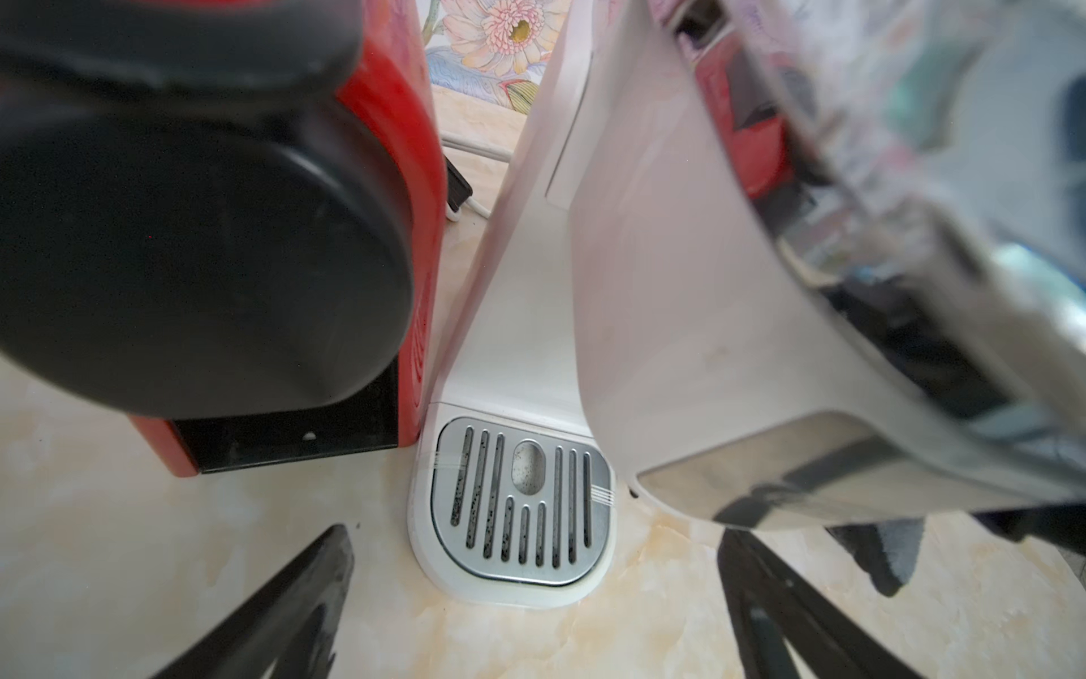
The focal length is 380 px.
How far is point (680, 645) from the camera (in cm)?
21.8
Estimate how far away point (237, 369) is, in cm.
7.2
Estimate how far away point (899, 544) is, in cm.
14.3
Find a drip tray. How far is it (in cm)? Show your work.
Pixel: (522, 498)
Edge pixels: (431, 491), (609, 516)
Span in pixels = sqrt((609 - 431)^2 + (516 - 491)^2) = 180 px
Physical span ≈ 9.9 cm
Distance from the camera = focal length * physical span / span in pixels = 380 * 9.9 / 180 = 20.9 cm
